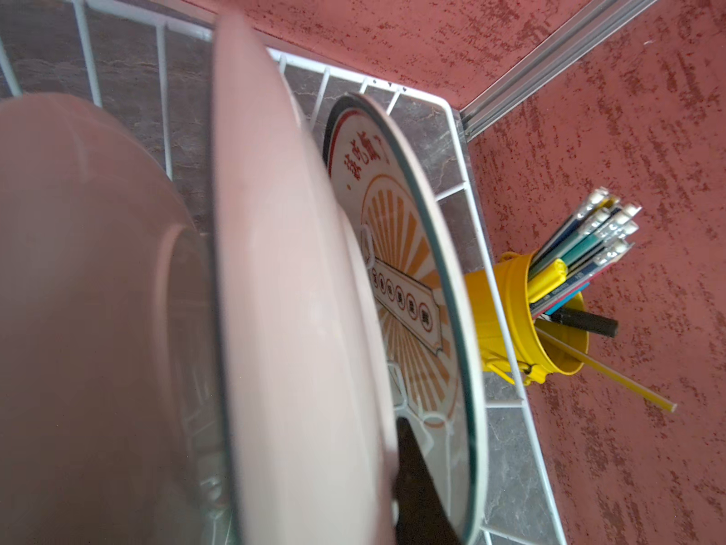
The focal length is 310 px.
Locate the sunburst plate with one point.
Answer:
(410, 283)

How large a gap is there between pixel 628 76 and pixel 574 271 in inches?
11.46

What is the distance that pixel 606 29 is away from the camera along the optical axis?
34.3 centimetres

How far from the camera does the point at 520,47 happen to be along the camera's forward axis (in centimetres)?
38.6

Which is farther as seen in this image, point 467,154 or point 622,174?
point 467,154

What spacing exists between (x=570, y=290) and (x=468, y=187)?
0.103 meters

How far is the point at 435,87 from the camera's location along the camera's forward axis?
43.0cm

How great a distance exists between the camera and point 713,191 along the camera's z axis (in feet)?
0.953

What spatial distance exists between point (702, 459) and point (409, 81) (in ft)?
1.694

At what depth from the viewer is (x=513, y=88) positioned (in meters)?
0.420

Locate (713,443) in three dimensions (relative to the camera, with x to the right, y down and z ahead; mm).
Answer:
(349, 160, 300)

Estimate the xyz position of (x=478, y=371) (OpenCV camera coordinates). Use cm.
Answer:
(2.7, 2.2, 7.2)

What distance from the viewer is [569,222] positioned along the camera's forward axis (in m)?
0.206

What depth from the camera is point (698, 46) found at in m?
0.293

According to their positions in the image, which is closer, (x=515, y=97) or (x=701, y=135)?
(x=701, y=135)

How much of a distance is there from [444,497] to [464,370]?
0.183 ft

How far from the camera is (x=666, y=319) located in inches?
12.75

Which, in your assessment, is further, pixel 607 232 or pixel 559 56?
pixel 559 56
